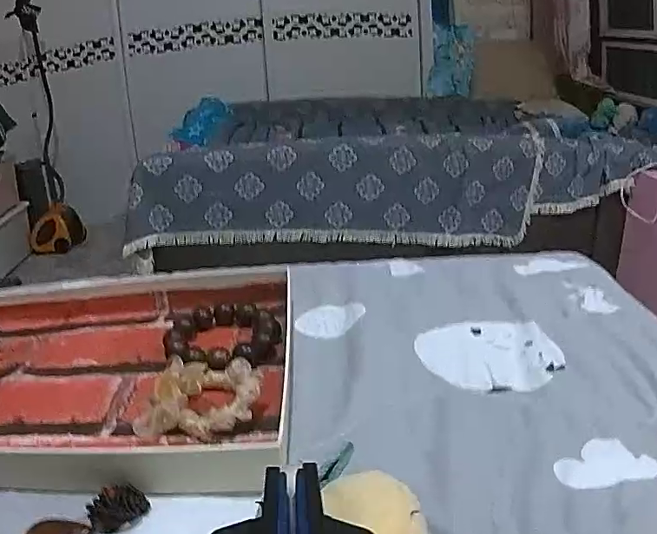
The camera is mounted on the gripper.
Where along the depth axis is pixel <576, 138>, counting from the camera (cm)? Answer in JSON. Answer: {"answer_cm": 168}
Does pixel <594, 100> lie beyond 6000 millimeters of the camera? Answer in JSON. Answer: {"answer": false}
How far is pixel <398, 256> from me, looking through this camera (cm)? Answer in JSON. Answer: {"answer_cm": 166}
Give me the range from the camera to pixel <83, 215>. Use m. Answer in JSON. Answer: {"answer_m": 3.46}
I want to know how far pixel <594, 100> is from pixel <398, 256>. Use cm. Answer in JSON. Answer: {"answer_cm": 210}
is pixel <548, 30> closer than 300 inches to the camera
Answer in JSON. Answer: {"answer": true}
